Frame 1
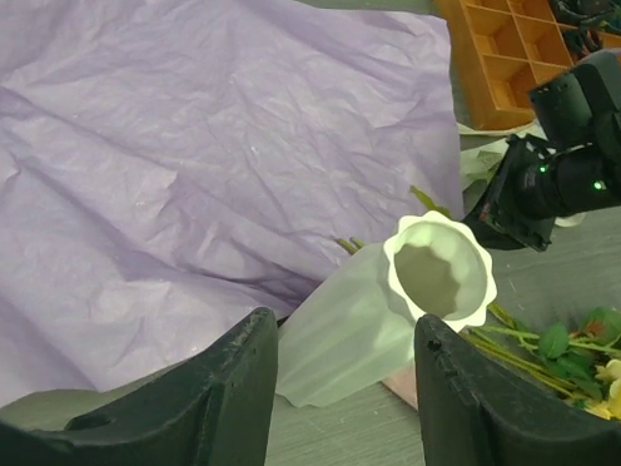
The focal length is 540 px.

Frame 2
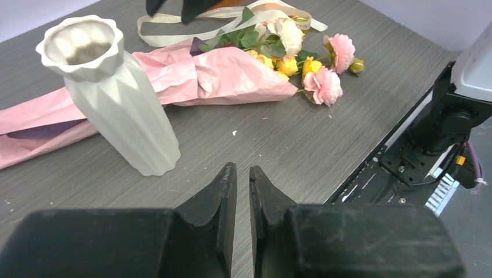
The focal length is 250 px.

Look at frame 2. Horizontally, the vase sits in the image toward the left.
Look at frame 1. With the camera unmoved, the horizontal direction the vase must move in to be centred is left.
